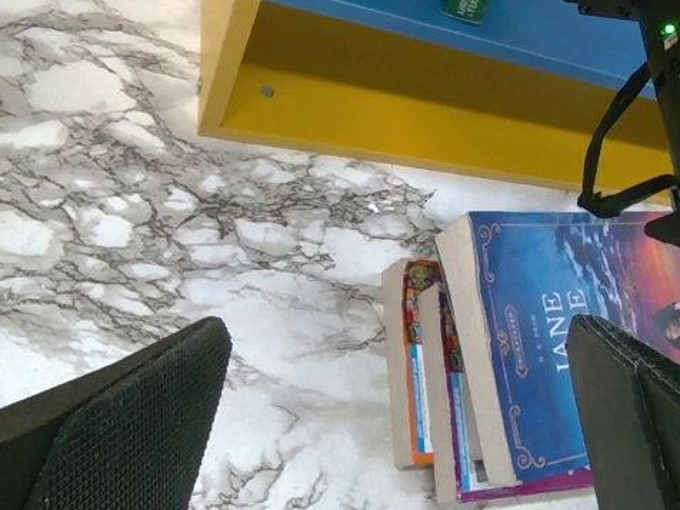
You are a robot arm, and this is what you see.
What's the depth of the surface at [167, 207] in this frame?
Approx. 40.0 centimetres

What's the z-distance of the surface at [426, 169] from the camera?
Approx. 47.9 centimetres

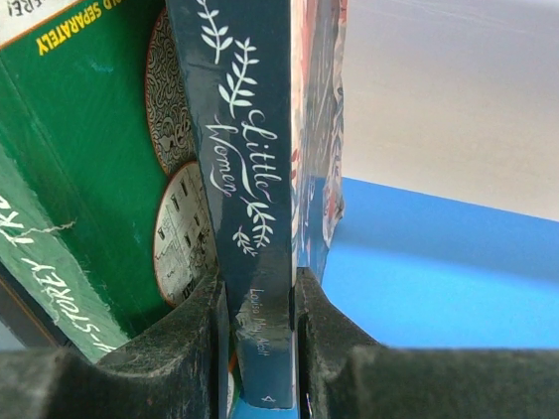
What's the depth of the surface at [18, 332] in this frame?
Approx. 13.1 centimetres

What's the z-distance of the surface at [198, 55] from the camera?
Approx. 7.5 centimetres

